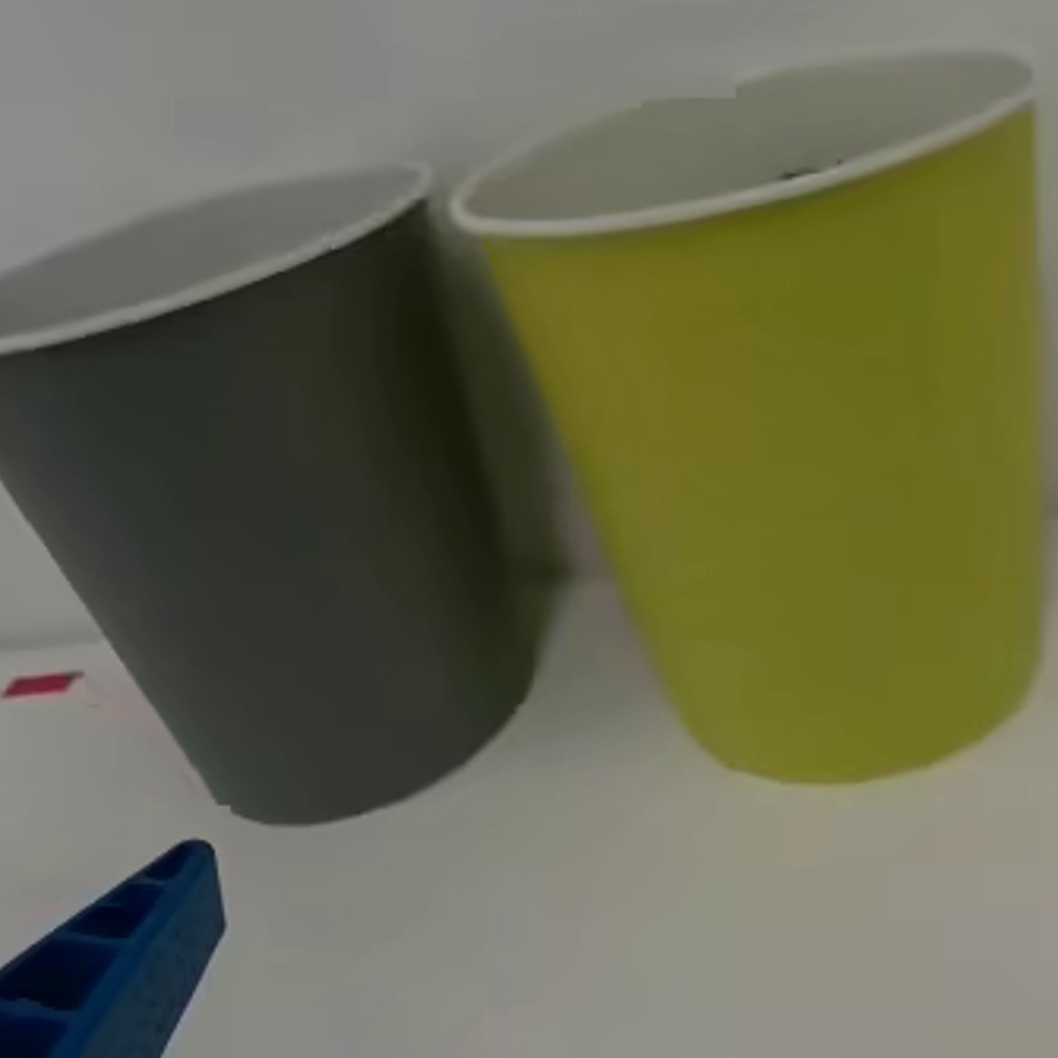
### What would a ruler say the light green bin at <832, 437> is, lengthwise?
27.9 centimeters

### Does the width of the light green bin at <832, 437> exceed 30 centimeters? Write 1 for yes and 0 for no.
0

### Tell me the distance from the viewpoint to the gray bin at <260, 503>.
43.1 centimeters

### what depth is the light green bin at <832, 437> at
38.3 centimeters

